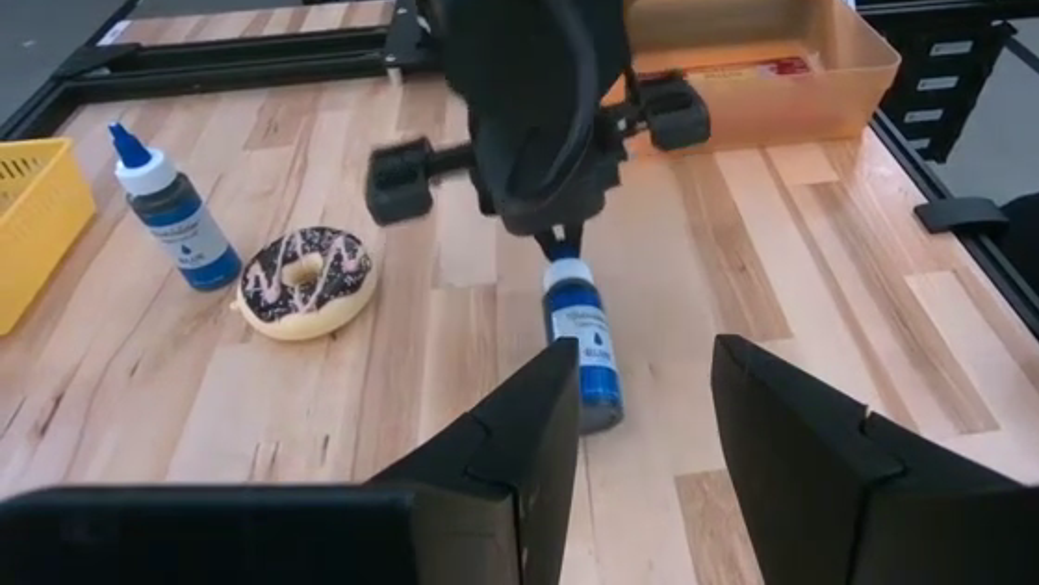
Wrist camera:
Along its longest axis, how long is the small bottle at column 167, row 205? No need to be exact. I'd guess 117 millimetres.
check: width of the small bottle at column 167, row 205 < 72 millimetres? yes
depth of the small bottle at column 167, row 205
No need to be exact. It's about 356 millimetres away.
